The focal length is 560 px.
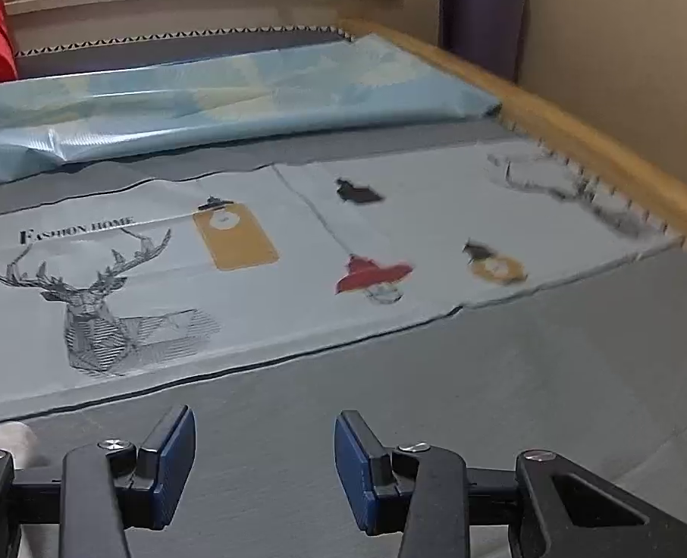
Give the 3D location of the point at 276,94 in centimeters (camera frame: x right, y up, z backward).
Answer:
(-10.5, 30.3, -89.5)

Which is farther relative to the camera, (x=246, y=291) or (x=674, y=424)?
(x=246, y=291)

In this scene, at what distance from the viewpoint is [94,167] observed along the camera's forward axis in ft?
2.168

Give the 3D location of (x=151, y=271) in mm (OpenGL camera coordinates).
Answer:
(-175, 7, -499)

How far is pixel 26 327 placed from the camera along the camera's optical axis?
41.7 centimetres

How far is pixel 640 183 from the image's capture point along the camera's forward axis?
697 mm

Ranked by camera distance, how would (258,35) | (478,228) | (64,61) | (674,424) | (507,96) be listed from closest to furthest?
(674,424) < (478,228) < (507,96) < (64,61) < (258,35)

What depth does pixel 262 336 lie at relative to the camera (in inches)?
17.42

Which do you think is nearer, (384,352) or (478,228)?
(384,352)

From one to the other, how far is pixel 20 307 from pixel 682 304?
2.135ft

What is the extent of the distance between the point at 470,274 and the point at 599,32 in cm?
91.0

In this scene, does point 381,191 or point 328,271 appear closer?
point 328,271

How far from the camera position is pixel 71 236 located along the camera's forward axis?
0.534m

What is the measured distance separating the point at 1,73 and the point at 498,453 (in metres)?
0.858

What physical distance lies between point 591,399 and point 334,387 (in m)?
0.204

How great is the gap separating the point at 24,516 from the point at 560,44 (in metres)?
1.412

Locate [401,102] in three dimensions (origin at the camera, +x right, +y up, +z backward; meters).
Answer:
(0.098, 0.281, -0.880)

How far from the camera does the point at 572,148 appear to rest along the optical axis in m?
0.798

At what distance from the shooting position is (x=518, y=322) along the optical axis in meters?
0.484

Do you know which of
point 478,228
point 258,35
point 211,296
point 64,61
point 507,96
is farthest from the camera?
point 258,35

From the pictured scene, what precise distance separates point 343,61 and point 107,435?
0.854 metres

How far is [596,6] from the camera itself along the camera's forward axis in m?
1.086

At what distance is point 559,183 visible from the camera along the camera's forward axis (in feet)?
2.411
